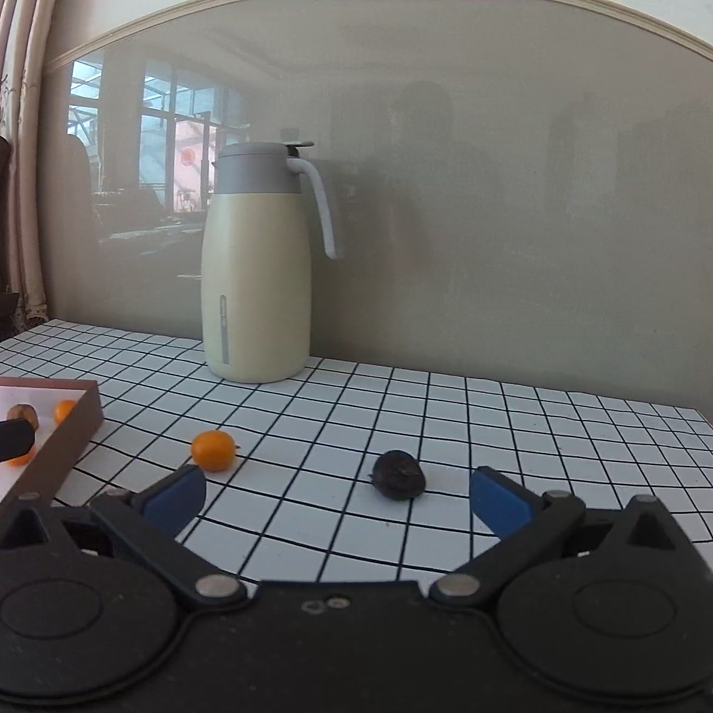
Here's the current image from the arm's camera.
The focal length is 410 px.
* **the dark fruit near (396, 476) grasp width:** 39 mm.
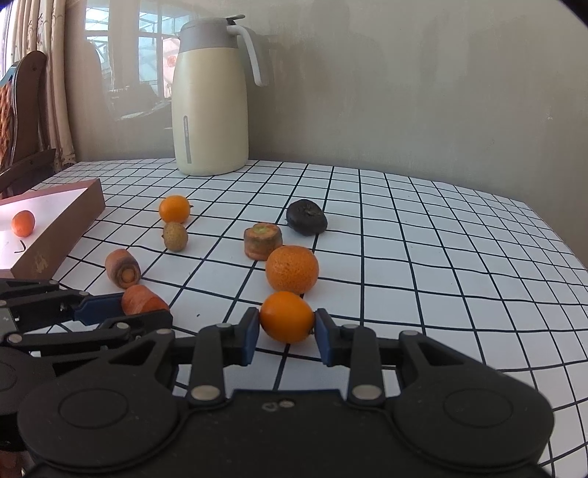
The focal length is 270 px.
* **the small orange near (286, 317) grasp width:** 29 mm.
